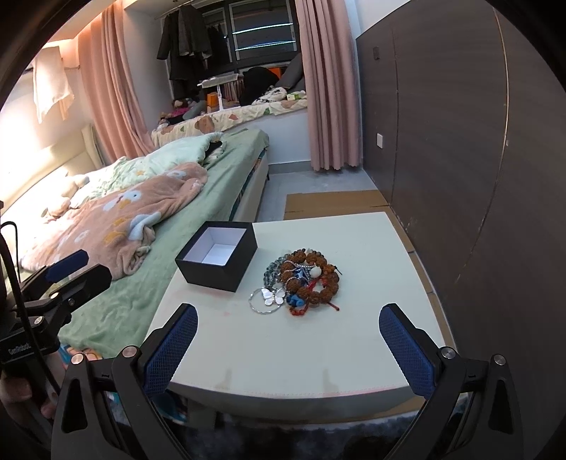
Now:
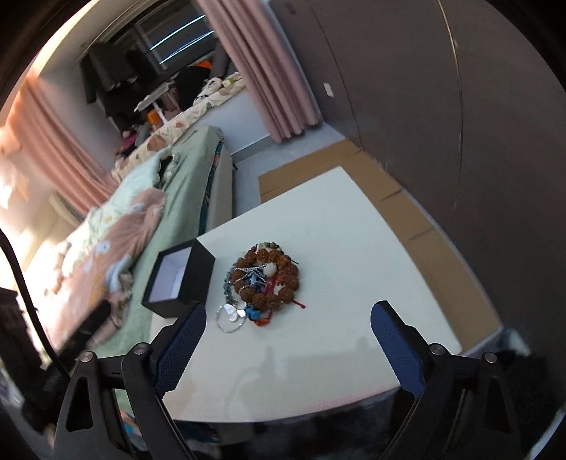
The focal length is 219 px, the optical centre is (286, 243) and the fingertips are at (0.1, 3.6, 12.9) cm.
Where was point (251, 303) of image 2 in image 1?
[294, 293]
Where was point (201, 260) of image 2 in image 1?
[248, 244]
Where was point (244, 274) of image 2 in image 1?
[293, 267]
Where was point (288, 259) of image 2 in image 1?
[334, 268]
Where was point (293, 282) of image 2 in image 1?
[335, 288]
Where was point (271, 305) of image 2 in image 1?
[312, 300]
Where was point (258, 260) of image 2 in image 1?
[306, 261]
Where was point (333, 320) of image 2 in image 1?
[361, 326]
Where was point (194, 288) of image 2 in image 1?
[240, 264]
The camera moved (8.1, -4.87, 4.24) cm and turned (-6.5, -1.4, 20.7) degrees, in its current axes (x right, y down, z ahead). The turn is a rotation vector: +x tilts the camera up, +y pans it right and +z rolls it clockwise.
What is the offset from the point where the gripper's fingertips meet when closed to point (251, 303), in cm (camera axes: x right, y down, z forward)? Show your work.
Same point in image 1: (294, 293)
Lens distortion: small
With the camera's turn undone = (294, 293) rotated by (6.5, 1.4, -20.7) degrees = (312, 261)
Shift in x = 312 - 251 = 61 px
Pixels from centre = 312 - 286 = 26 px
Depth = (focal length × move right - pixels from centre × move ahead) / shift = (219 × 8.1 - 26 × 4.24) / 61 = (1773.9 - 110.24) / 61 = 1663.66 / 61 = 27.3 cm
Right of the camera ≈ -4.5 cm
Down from the camera ≈ 7.6 cm
From the fingertips = (right, down, depth) - fingertips = (-4.5, 7.6, 27.3) - (0.1, 3.6, 12.9) = (-4.6, 4.0, 14.4) cm
Would the fingertips close on that exact spot? no
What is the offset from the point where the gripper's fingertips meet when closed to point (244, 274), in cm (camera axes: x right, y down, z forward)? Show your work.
Same point in image 1: (293, 267)
Lens distortion: small
With the camera's turn undone = (293, 267) rotated by (6.5, 1.4, -20.7) degrees = (302, 238)
Shift in x = 302 - 244 = 58 px
Pixels from centre = 302 - 286 = 16 px
Depth = (focal length × move right - pixels from centre × move ahead) / shift = (219 × 8.1 - 16 × 4.24) / 58 = (1773.9 - 67.84) / 58 = 1706.06 / 58 = 29.4 cm
Right of the camera ≈ -5.8 cm
Down from the camera ≈ 4.2 cm
From the fingertips = (right, down, depth) - fingertips = (-5.8, 4.2, 29.4) - (0.1, 3.6, 12.9) = (-5.9, 0.6, 16.5) cm
Would the fingertips close on that exact spot? no
